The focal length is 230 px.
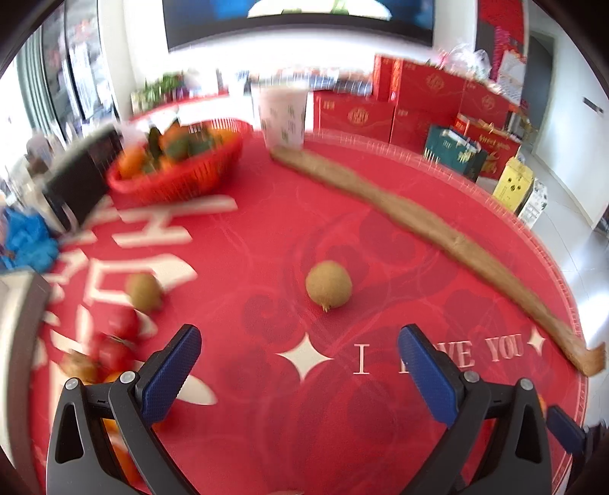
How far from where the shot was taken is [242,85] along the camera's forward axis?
3.472 ft

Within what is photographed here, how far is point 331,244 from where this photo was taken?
0.174m

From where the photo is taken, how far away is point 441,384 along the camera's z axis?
6.3 cm

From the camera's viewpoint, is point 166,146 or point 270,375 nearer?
point 270,375

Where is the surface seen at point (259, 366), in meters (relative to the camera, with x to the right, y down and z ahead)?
(-0.022, 0.059, 0.120)

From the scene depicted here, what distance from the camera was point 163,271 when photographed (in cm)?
16.2

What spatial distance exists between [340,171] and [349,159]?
0.049 m

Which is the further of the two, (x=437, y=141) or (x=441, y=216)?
(x=437, y=141)

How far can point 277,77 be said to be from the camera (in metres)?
1.036

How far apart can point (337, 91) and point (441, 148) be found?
26.59 inches

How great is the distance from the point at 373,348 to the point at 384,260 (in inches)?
2.63

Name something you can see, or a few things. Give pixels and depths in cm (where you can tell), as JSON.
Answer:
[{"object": "orange", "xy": [114, 379]}, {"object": "brown kiwi", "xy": [328, 285], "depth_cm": 12.6}]

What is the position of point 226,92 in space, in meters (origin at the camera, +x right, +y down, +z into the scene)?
(-0.483, -1.121, 1.214)

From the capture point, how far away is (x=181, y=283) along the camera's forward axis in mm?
155

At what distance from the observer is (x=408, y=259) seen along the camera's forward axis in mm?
162

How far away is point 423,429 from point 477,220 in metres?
0.207

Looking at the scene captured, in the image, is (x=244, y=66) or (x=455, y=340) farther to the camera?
(x=244, y=66)

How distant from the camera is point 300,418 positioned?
0.332 feet
